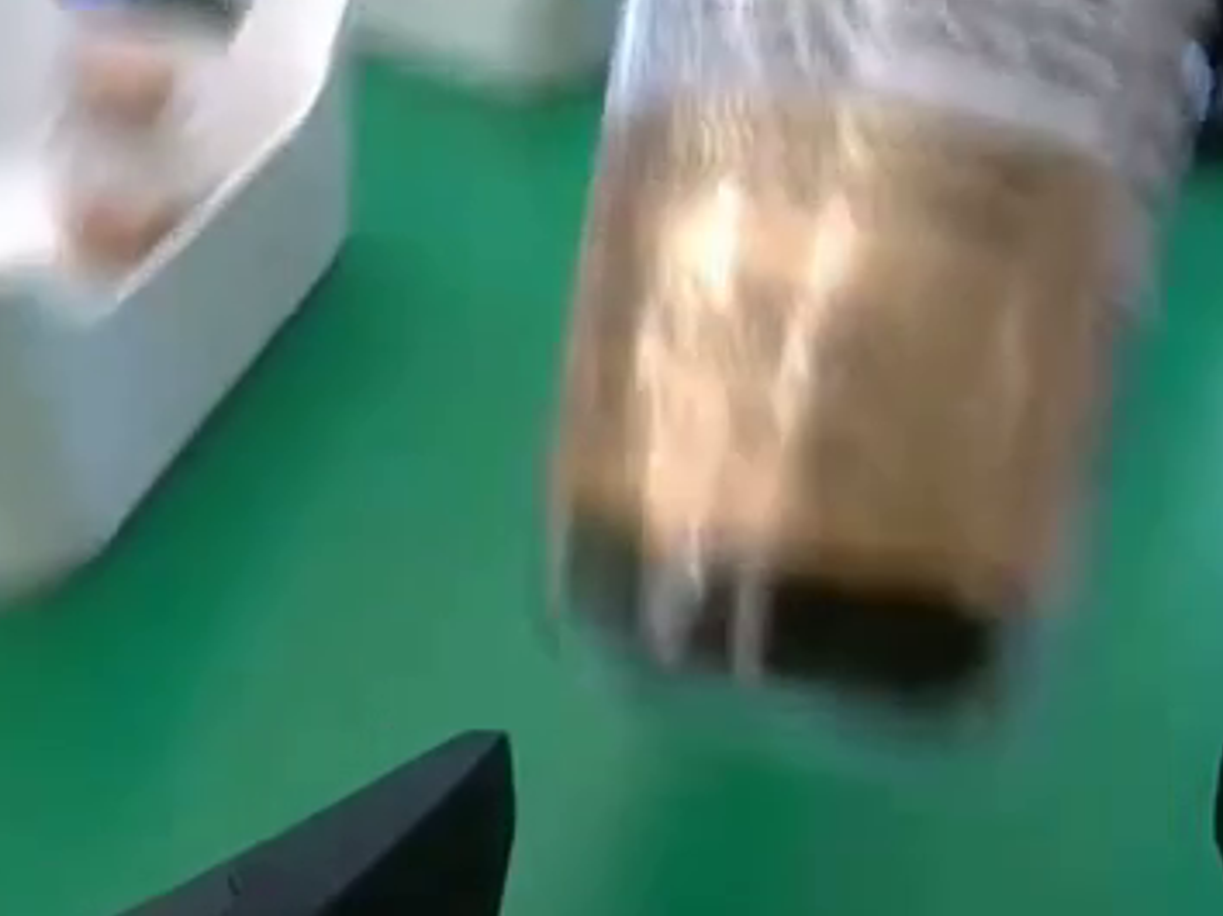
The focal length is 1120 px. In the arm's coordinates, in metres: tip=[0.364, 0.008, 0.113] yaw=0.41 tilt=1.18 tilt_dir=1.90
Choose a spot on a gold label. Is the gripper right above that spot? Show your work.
Gold label: at (837, 375)
Where the gripper would land: (838, 785)
Gap right in the picture ≈ -0.008 m
Gap up in the picture ≈ 0.015 m
Picture right, in the arm's axes = (cos(yaw), sin(yaw)) = (cos(0.41), sin(0.41)) = (0.917, 0.399)
Picture up, in the arm's axes = (-sin(yaw), cos(yaw)) = (-0.399, 0.917)
Move = gap right × picture right + gap up × picture up = -0.008 × (0.917, 0.399) + 0.015 × (-0.399, 0.917) = (-0.013, 0.011) m
Target = tip + move = (0.364, 0.008) + (-0.013, 0.011) = (0.351, 0.019) m
Length of the move = √((-0.013)² + 0.011²) = 0.017 m
Lined up (within 0.02 m)? 0.017 < 0.02, so yes
